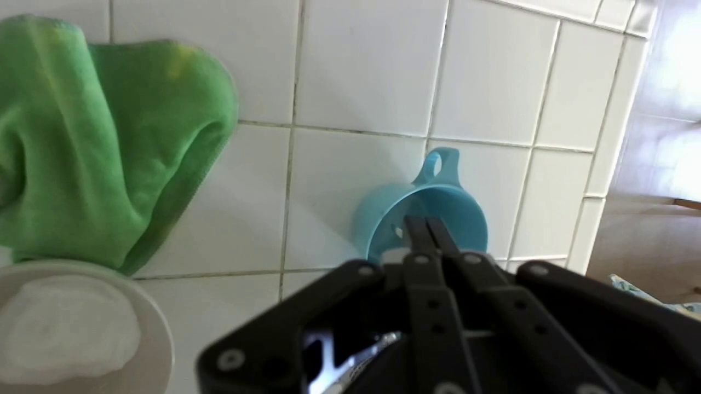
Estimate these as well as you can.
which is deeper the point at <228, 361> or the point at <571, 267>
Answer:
The point at <571, 267> is further.
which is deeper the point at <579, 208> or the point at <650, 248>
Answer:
The point at <650, 248> is further.
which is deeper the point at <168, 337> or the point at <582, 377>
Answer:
The point at <168, 337> is further.
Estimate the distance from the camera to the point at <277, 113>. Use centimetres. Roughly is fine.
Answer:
About 28 cm.
